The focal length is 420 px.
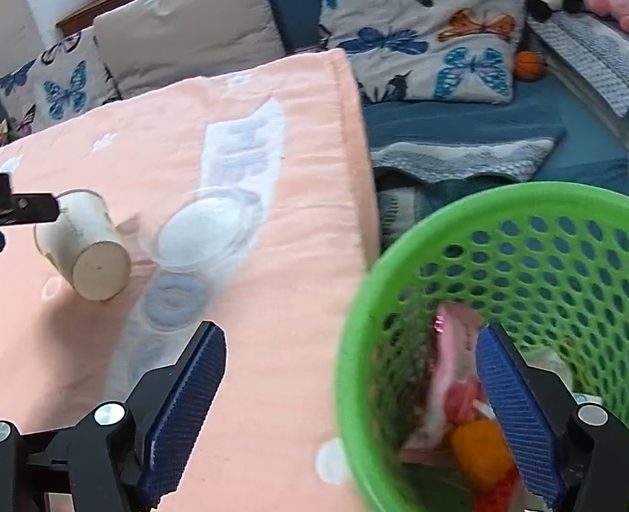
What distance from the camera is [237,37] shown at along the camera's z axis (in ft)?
3.570

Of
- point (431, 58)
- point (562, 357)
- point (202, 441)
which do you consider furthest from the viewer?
point (431, 58)

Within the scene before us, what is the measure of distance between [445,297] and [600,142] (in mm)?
723

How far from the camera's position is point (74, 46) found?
1.158 meters

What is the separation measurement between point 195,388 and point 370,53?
3.657ft

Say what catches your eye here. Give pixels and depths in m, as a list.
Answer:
- cup (81, 242): 0.273 m

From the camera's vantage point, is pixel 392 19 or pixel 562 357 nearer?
pixel 562 357

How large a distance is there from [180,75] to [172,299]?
1.078 metres

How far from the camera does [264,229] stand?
317 millimetres

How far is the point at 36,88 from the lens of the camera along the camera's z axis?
1.200m

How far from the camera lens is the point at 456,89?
3.064 feet

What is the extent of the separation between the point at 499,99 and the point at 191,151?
0.792m

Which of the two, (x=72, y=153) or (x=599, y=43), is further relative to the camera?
(x=599, y=43)

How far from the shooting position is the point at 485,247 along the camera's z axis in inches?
11.20

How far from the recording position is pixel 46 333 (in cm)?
29.2

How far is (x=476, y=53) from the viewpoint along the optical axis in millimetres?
931

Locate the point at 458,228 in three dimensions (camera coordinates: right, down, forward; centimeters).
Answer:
(9.4, -1.7, 26.4)

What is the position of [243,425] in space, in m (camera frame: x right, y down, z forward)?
(-0.039, 0.092, 0.212)
